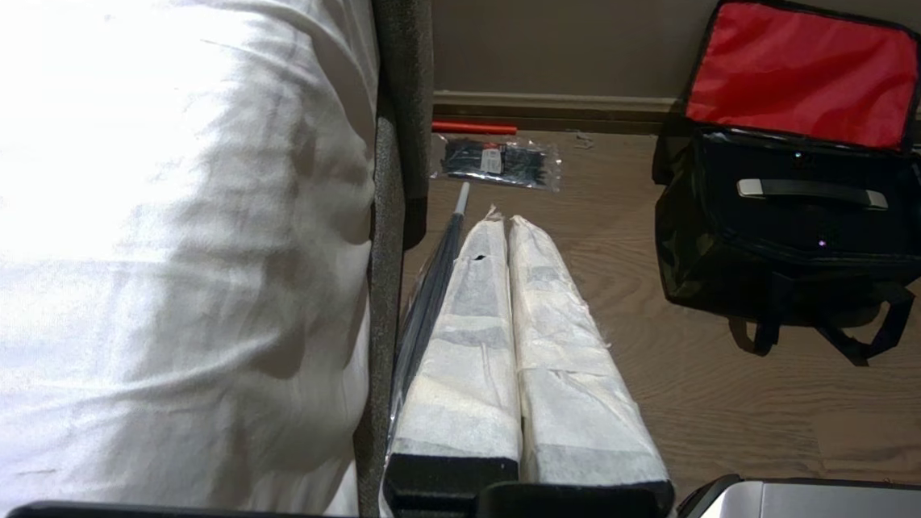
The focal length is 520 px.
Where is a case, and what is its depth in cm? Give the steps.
Pixel: (810, 222)
Edge pixels: (777, 341), (844, 13)
Apparent span = √((844 − 777)² + (341 − 13)²) = 335 px
Actual span ≈ 47.5 cm
Depth = focal length × actual span ÷ apparent span = 520 × 47.5 ÷ 335 = 73.7 cm
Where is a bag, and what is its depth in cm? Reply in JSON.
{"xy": [714, 269], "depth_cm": 71.0}
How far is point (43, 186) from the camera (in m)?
0.18
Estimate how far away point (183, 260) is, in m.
0.19
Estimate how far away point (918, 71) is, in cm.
73.0
